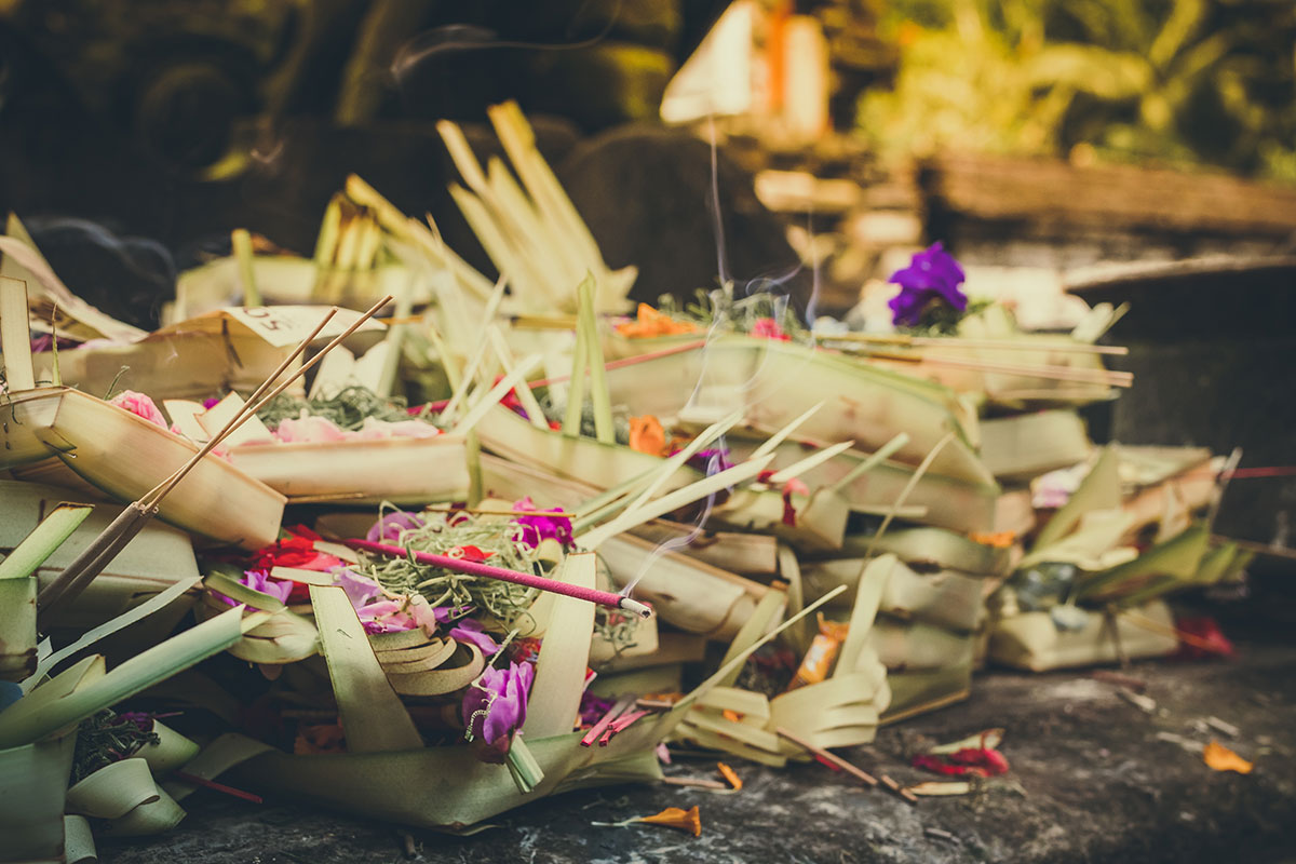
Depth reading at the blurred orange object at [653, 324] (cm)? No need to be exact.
63
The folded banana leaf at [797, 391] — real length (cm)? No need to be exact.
18
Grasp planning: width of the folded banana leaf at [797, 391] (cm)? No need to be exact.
4
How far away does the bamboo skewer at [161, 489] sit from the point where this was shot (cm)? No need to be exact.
37
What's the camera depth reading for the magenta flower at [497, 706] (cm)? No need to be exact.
39
